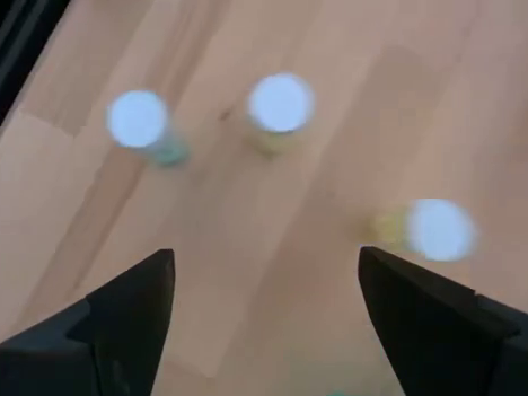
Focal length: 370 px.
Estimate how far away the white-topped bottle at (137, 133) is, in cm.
16.1
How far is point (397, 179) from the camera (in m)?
0.218
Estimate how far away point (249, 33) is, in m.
0.227
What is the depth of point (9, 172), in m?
0.225
